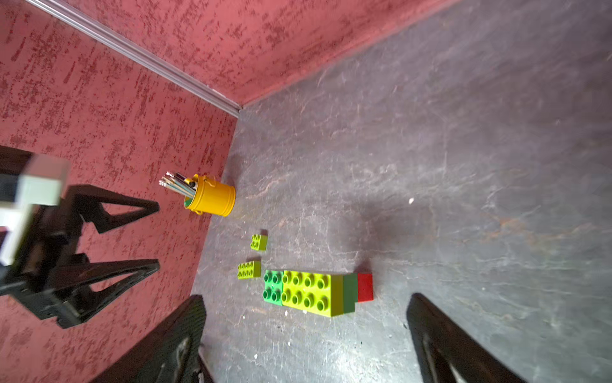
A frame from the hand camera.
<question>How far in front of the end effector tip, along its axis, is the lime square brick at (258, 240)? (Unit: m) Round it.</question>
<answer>0.32</answer>
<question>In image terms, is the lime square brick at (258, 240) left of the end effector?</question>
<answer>yes</answer>
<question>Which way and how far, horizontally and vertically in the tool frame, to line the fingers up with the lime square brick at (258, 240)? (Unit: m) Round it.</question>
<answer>left 0.10 and down 0.23</answer>
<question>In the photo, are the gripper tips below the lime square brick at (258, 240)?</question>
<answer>yes</answer>
